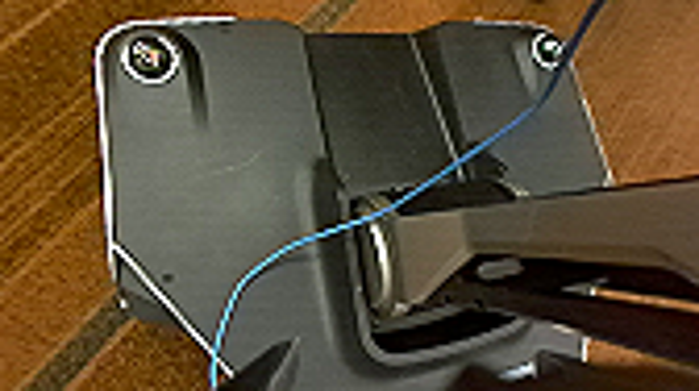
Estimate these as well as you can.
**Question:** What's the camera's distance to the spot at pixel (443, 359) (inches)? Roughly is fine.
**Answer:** 16in.

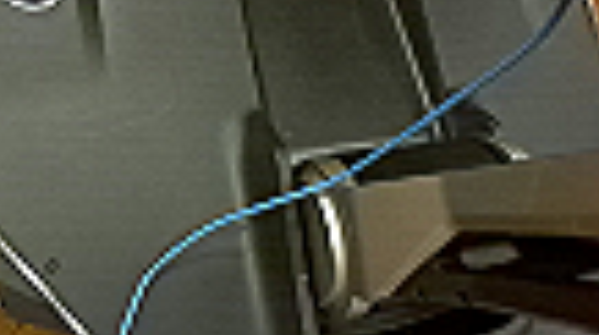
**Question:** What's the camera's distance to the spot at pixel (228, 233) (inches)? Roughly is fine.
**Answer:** 16in.

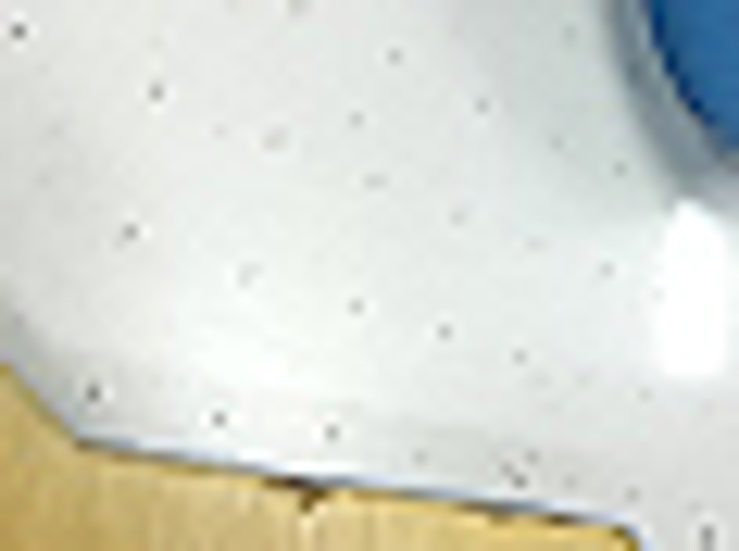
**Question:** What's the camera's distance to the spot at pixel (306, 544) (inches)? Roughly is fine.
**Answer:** 7in.

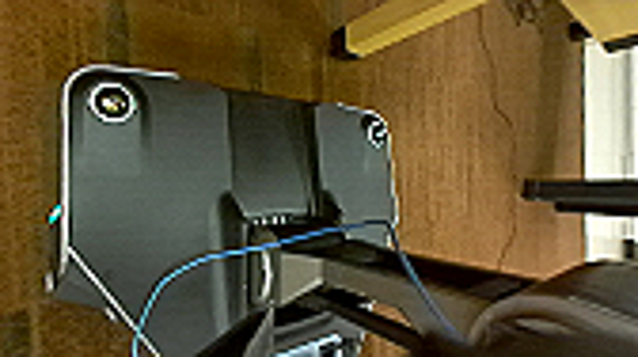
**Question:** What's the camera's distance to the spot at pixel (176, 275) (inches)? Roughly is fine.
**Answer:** 20in.

